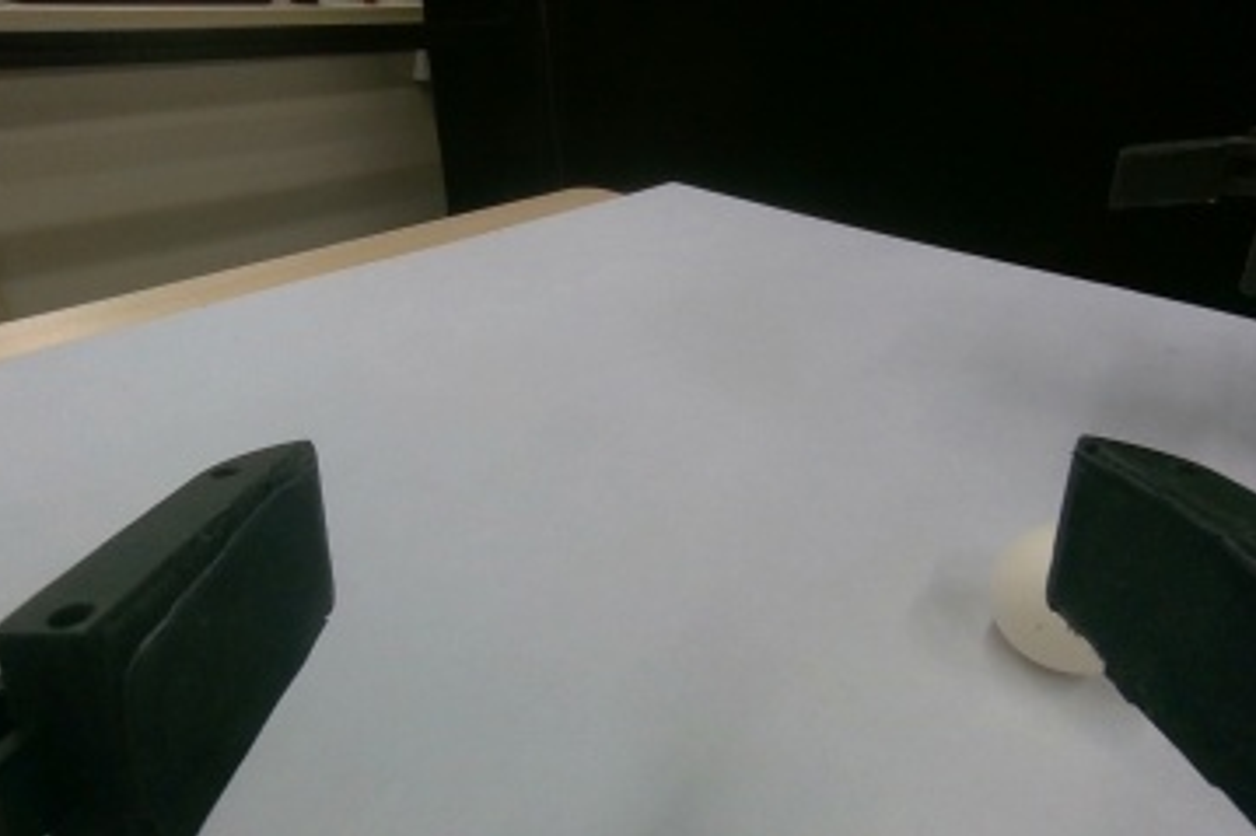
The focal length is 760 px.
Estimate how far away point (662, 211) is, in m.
0.571
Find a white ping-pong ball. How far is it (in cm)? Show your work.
Pixel: (1037, 631)
Endpoints: (1014, 543), (1057, 669)
Size in pixels = √((1057 − 1014)² + (669 − 543)²) = 133 px
Actual size ≈ 3.4 cm
Distance from the camera = focal length × actual size ÷ size in pixels = 760 × 3.4 ÷ 133 = 19.4 cm
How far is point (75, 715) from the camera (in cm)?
5.4
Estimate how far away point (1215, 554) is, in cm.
6.7
